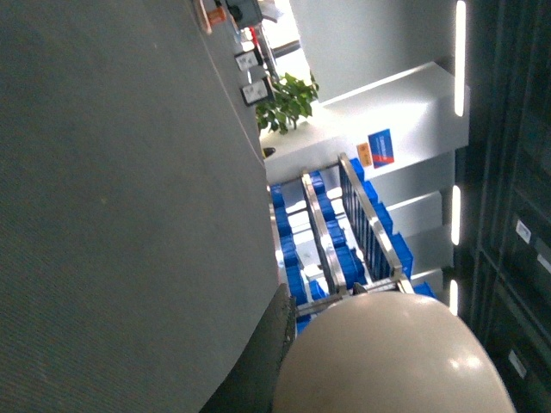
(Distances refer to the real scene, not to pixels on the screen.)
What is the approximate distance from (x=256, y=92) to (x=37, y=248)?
4.642ft

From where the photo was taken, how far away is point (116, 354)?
0.264 metres

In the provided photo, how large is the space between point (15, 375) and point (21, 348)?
0.55 inches

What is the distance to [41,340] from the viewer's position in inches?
8.11

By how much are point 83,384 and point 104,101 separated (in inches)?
11.26

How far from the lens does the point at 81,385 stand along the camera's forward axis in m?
0.223

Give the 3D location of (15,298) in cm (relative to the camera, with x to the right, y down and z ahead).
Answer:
(-15.5, 4.9, 19.9)

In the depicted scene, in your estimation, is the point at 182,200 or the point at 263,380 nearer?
the point at 263,380

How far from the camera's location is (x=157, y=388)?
0.299 metres

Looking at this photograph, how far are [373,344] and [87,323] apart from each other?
9.42 inches

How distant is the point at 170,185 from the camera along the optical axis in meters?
0.476

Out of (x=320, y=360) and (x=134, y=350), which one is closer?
(x=320, y=360)

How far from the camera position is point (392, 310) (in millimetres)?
80

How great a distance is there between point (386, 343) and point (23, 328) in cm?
21.6

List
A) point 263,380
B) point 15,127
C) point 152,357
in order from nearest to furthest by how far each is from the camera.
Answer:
point 263,380 < point 15,127 < point 152,357

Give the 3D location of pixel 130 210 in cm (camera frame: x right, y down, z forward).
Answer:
(-15.8, -0.4, 35.6)

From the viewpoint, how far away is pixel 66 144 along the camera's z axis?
0.292 metres

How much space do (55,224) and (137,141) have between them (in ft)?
0.650

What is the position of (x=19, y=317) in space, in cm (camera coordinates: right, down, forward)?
(-15.2, 6.0, 19.7)

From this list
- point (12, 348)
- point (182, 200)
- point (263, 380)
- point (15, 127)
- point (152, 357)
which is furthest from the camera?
point (182, 200)

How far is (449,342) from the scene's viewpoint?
7.3 centimetres

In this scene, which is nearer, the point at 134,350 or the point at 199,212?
the point at 134,350

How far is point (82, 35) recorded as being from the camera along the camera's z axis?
0.376m
